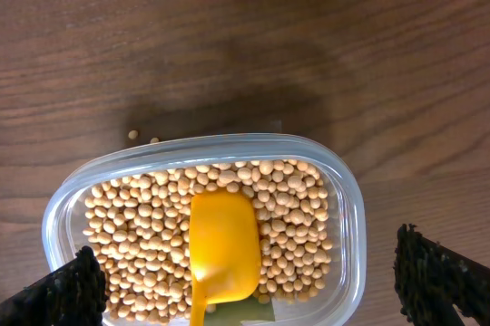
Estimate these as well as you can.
With respect to the gripper tips, the lateral displacement of the yellow scoop at pixel (225, 250) is 0.6 cm left.
The range from the camera to the yellow scoop at pixel (225, 250) is 15.1 cm.
